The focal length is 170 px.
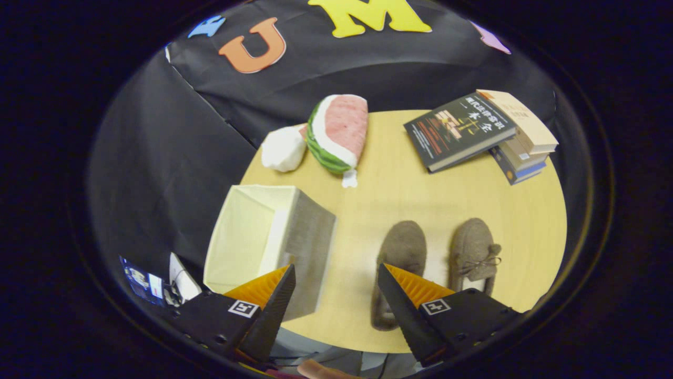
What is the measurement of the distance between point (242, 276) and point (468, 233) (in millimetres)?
483

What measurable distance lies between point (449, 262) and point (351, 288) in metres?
0.205

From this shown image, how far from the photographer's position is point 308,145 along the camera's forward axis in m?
0.412

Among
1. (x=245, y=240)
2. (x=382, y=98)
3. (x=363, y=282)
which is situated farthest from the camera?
(x=382, y=98)

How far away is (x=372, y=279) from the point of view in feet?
0.948

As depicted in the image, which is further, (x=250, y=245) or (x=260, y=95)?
(x=260, y=95)

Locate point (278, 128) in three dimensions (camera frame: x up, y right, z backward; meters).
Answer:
(0.386, -0.328, -0.787)

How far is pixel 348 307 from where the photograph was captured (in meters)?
0.271

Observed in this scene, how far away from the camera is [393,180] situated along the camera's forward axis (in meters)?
0.389

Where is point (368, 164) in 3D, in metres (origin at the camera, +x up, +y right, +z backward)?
(0.084, 0.072, -0.438)

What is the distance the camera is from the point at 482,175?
30.0cm

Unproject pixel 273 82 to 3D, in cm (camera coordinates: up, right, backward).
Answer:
(54.1, -29.1, -53.0)

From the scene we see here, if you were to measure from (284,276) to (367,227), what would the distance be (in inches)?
10.07

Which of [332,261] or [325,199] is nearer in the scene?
[332,261]

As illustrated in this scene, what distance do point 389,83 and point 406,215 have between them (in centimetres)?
53.7

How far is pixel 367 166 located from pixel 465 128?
278mm

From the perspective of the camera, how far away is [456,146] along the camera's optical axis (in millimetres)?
293

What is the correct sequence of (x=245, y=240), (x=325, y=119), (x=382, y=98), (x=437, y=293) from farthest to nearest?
(x=382, y=98), (x=325, y=119), (x=245, y=240), (x=437, y=293)

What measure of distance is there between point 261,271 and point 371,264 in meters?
0.286

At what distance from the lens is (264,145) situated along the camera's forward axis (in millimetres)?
482

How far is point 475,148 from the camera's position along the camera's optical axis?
267 millimetres

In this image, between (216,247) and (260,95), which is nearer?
(216,247)

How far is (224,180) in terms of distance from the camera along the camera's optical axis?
0.840m
